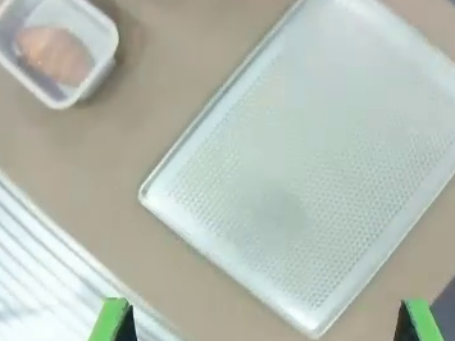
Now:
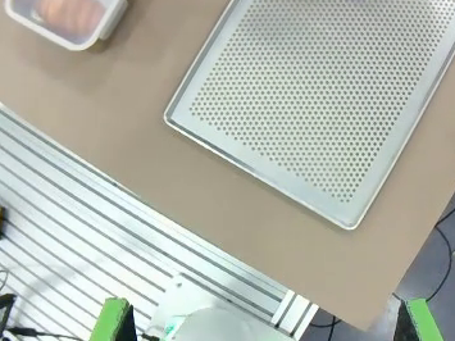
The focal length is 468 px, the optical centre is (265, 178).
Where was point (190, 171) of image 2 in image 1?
[159, 252]
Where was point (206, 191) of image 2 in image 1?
[173, 276]
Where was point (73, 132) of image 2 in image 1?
[42, 186]
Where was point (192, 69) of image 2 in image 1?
[176, 146]
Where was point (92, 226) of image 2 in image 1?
[52, 270]
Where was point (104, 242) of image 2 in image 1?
[62, 289]
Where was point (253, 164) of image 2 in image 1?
[225, 257]
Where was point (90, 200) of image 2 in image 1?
[52, 244]
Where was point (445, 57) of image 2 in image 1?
[444, 174]
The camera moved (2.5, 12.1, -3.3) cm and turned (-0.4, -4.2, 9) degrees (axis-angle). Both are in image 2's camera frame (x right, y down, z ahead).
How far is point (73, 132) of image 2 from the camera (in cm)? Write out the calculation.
Same point in image 1: (42, 186)
Lens distortion: too large to triangulate
Estimated depth ~ 65.9 cm
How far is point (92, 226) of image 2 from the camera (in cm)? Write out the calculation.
Same point in image 1: (52, 270)
Lens distortion: too large to triangulate
Estimated depth ~ 80.2 cm
